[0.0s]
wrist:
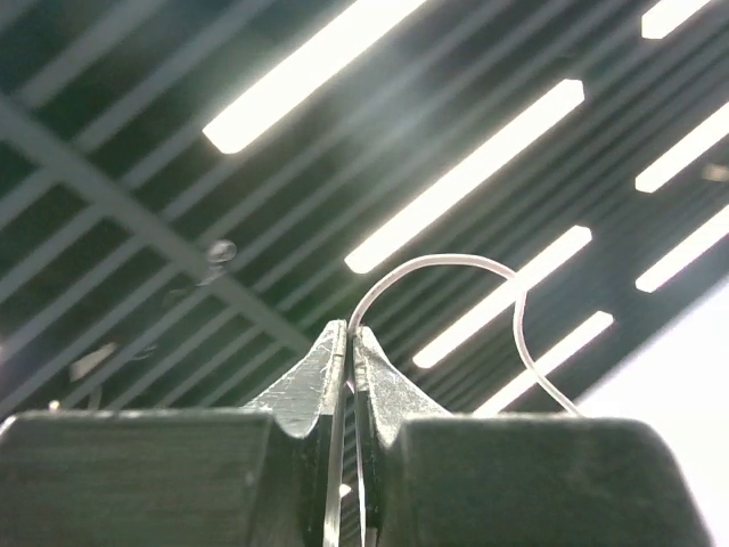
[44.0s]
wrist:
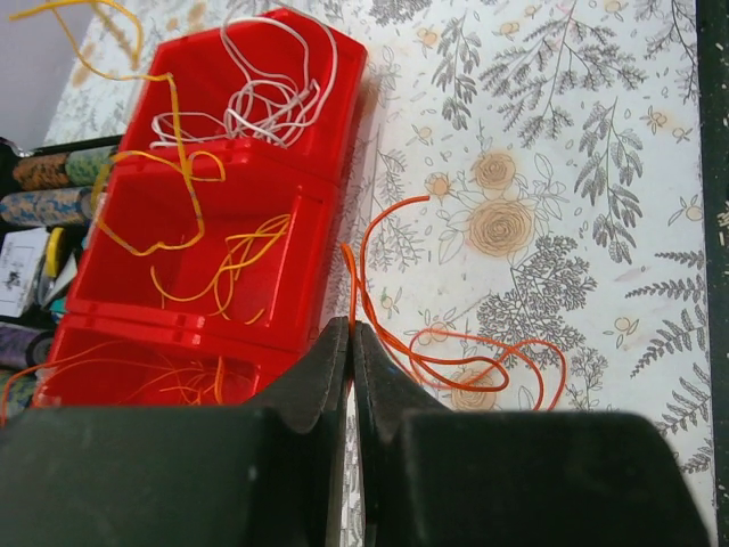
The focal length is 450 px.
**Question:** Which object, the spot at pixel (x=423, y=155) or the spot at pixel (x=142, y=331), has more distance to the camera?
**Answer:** the spot at pixel (x=423, y=155)

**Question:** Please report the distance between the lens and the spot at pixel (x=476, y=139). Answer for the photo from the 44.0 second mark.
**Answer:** 31cm

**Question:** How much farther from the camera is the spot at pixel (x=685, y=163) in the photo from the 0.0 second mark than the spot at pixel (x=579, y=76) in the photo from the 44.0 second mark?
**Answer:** 218cm

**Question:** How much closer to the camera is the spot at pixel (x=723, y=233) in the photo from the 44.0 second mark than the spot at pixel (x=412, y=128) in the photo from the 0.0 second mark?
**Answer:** 134cm

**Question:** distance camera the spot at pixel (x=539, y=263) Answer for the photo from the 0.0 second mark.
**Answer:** 239cm

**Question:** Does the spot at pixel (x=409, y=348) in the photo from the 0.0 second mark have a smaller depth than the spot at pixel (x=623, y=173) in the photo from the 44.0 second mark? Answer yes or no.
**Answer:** no

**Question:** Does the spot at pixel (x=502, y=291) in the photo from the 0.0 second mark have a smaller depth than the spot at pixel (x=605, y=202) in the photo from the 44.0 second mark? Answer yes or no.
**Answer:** no

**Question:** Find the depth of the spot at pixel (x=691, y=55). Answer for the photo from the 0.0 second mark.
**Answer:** 206cm

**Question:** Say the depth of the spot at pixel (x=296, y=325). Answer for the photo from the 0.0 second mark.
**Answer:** 187cm

